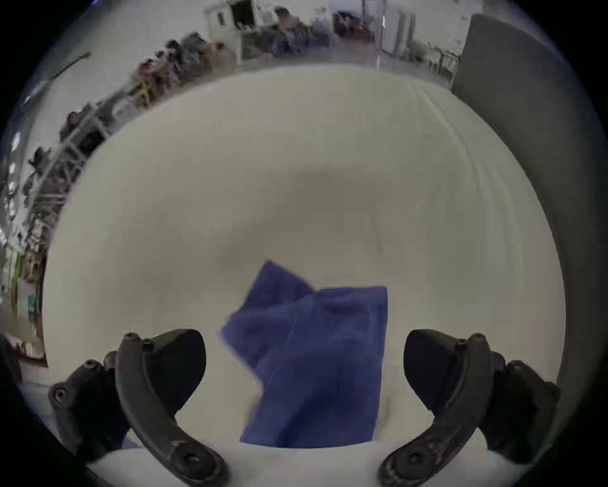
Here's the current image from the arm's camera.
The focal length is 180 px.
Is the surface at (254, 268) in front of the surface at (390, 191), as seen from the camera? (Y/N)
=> Y
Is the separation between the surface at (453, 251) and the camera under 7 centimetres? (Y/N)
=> N
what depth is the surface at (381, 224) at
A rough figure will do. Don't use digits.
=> seventeen centimetres
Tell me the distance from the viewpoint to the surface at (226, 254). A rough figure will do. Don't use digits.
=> seventeen centimetres
